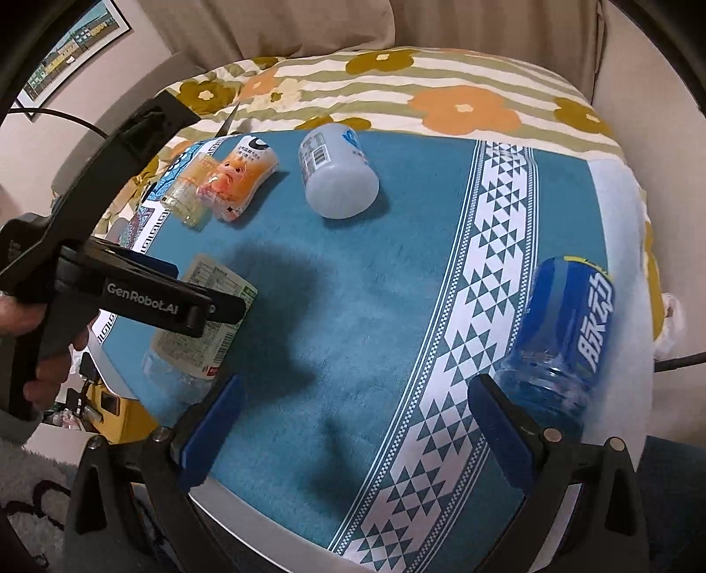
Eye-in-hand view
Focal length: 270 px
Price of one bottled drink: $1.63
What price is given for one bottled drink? $1.63
distance from camera to the mat @ x=353, y=287? 21.0 cm
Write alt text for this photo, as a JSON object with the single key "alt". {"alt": "Hand-held black grippers above a blue cloth with bottles and small packages on it"}
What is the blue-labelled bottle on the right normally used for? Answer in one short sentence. It is used to hold a drink.
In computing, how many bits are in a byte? Eight bits
What's the range from the camera to point x=366, y=352? 18.9 cm
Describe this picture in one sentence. Black grippers reach over a blue cloth with a patterned white stripe, where several bottles and containers and an orange packet are lying, with a flowered fabric behind.
